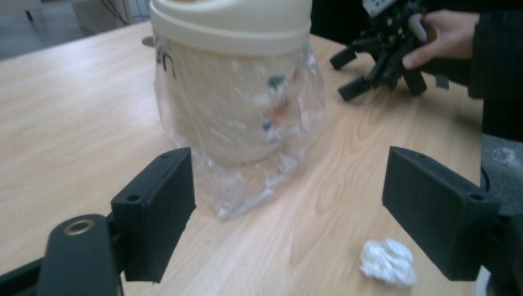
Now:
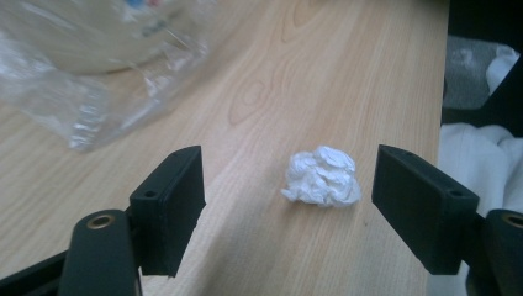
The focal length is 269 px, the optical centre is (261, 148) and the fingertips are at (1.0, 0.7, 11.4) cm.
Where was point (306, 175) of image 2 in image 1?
[377, 258]
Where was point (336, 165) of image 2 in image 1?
[399, 254]
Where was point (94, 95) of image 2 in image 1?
[237, 185]
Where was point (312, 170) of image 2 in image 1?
[382, 256]
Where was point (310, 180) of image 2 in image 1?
[380, 263]
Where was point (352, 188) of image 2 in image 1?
[410, 273]
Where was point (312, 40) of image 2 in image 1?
[373, 152]
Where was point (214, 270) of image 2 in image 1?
out of view
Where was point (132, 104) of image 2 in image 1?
[254, 191]
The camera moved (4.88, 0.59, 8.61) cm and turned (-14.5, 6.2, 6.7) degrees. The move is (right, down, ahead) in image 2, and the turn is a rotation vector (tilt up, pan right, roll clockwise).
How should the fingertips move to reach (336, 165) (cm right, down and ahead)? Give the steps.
In image 1: (399, 254)
Lens distortion: small, but the shift is too small to rely on once the turn is undone
Depth by eye: about 13.9 cm
Right of the camera = (x - centre x) * depth / focal length = (336 - 261) * 13.9 / 269 = 3.9 cm
Down from the camera = (y - centre y) * depth / focal length = (165 - 148) * 13.9 / 269 = 0.9 cm
Offset = (right, down, depth) - fingertips = (3.9, 0.9, 13.9) - (1.0, 0.7, 11.4) = (2.9, 0.2, 2.5) cm
Between the fingers? no
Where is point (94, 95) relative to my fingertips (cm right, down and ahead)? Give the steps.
In image 1: (237, 185)
Lens distortion: small
Without the rotation = (237, 185) rotated by (14.5, -6.2, -6.7) degrees = (208, 121)
Parallax in x = 208 - 94 = 114 px
Pixels from centre = 208 - 261 = -53 px
Depth = (focal length * move right - pixels from centre * move ahead) / parallax = (269 * 4.88 - (-53) * 8.61) / 114 = (1312.72 - (-456.33)) / 114 = 1769.05 / 114 = 15.5 cm
Right of the camera: about -9.8 cm
Down from the camera: about -3.1 cm
Offset = (right, down, depth) - fingertips = (-9.8, -3.1, 15.5) - (1.0, 0.7, 11.4) = (-10.8, -3.8, 4.1) cm
Between the fingers? no
